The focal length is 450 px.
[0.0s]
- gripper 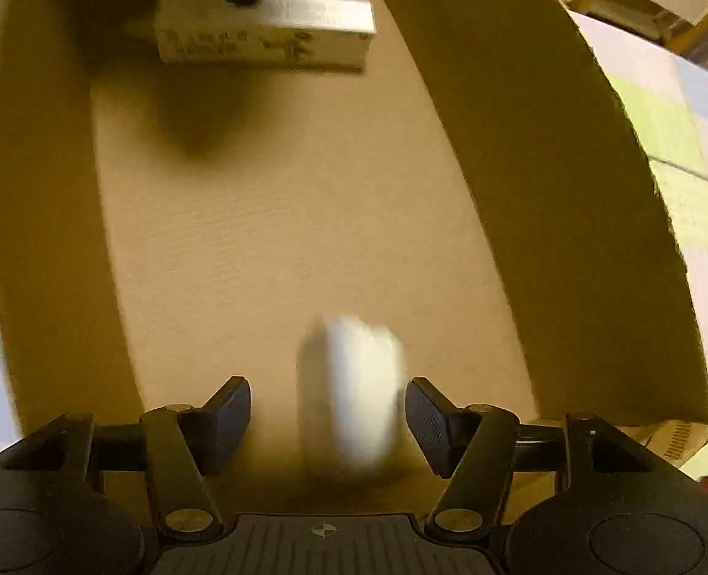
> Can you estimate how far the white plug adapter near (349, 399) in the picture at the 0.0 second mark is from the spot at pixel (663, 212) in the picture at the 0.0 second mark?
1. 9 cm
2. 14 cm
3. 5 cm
2
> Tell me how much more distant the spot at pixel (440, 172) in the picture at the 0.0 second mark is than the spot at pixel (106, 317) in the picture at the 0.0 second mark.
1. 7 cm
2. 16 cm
1
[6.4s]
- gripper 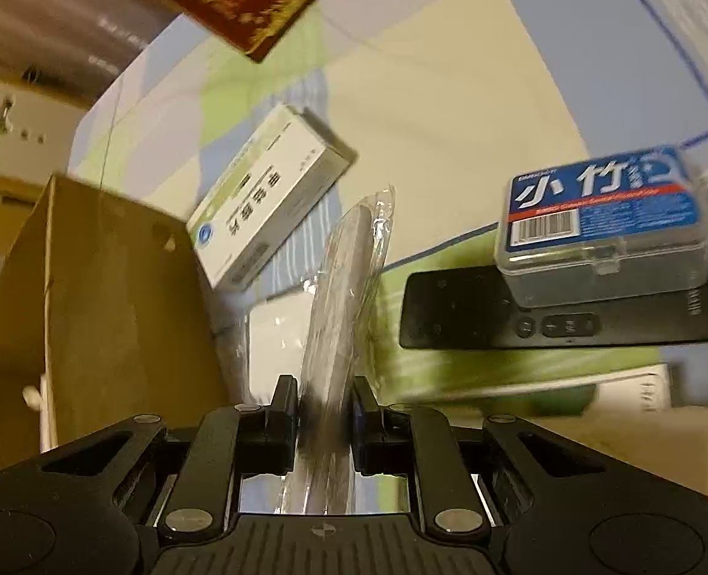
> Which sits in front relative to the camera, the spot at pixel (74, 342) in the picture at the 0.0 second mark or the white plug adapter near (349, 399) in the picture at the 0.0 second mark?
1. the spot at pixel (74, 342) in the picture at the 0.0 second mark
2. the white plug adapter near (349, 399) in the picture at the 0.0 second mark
1
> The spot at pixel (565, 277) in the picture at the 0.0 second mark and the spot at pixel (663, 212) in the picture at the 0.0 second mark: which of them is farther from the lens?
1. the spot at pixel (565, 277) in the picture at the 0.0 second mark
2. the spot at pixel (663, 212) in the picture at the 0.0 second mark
1
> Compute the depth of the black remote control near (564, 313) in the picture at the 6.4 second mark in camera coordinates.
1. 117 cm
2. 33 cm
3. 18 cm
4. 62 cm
3
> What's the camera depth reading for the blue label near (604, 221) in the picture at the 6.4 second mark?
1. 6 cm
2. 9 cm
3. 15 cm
3
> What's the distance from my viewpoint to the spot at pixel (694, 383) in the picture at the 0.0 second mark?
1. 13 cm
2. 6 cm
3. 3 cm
1
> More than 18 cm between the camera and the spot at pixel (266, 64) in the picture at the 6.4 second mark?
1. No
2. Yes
2
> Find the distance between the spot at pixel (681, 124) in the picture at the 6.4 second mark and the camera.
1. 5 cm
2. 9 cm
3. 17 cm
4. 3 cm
3
